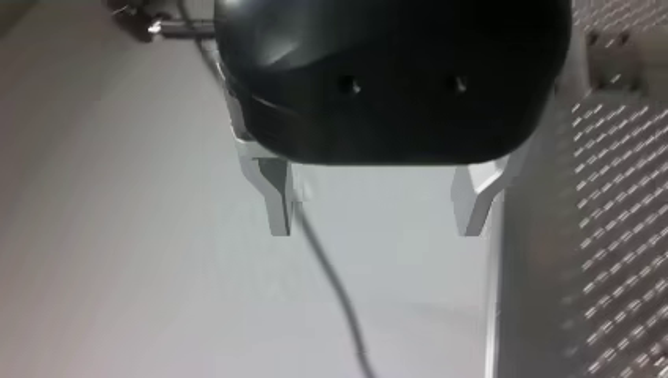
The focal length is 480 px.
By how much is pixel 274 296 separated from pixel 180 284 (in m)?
0.09

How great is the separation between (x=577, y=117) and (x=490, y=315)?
9.13 inches

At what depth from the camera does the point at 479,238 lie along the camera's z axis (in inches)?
16.09

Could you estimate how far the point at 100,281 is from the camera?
45.2 centimetres

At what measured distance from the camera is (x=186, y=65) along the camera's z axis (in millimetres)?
653

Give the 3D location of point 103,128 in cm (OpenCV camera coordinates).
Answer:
(-29.5, -9.4, 60.0)

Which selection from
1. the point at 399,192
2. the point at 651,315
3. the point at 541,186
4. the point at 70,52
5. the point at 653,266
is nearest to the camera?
the point at 651,315

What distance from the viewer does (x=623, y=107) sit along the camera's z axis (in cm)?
46.7

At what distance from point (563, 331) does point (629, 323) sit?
4.6 centimetres

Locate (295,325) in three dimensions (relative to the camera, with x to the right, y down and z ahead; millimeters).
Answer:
(-36, 98, 388)

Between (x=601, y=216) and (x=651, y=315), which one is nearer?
(x=651, y=315)

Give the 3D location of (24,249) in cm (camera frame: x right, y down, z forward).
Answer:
(-32.3, 4.7, 49.2)

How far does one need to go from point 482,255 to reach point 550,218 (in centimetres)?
6.5

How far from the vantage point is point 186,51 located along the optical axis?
2.212 ft

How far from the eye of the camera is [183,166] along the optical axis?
0.54 m

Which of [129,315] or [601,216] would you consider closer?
[601,216]

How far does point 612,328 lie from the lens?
338 mm

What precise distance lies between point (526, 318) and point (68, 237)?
44.2cm

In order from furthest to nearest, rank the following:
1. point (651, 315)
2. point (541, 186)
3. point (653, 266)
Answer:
point (541, 186)
point (653, 266)
point (651, 315)

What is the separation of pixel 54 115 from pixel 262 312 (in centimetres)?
43.8

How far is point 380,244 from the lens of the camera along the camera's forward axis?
421mm

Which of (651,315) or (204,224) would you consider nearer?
(651,315)

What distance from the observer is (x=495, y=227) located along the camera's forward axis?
1.333 ft
